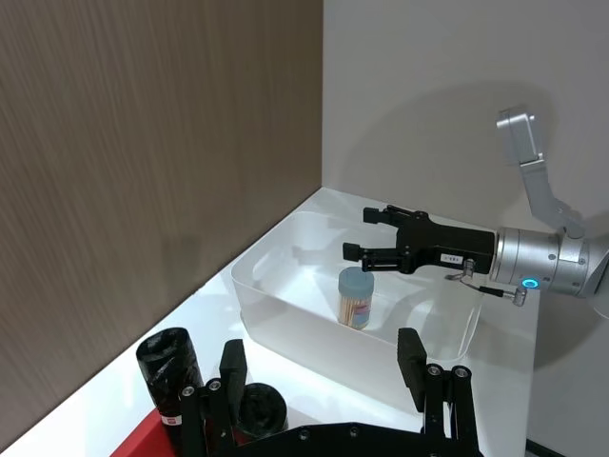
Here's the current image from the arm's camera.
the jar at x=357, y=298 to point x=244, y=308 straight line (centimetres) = 15.3
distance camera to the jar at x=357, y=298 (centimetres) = 50.7
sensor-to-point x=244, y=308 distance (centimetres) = 50.1
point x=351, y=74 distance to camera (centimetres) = 77.7
